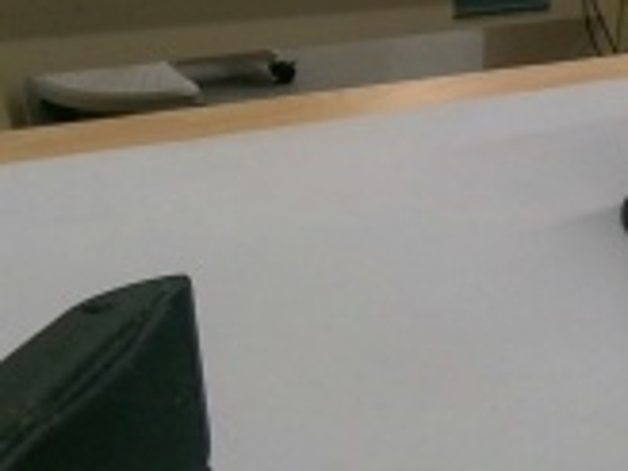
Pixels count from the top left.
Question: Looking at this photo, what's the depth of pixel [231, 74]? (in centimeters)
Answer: 222.2 centimeters

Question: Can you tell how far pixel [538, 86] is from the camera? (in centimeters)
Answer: 53.3 centimeters

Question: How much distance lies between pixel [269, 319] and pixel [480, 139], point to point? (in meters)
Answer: 0.177 meters

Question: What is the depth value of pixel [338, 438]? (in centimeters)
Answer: 23.9 centimeters

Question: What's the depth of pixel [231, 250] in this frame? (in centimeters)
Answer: 33.4 centimeters

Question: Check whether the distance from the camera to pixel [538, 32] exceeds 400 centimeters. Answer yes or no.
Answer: no

